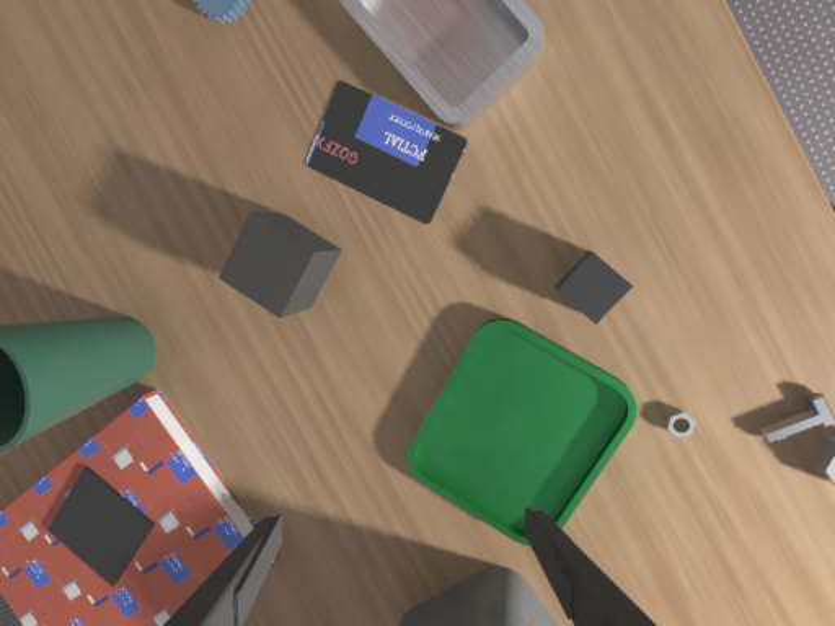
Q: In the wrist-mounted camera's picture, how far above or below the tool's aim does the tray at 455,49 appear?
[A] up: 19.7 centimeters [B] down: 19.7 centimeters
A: A
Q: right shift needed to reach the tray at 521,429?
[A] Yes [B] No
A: A
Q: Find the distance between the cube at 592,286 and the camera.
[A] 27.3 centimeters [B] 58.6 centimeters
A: A
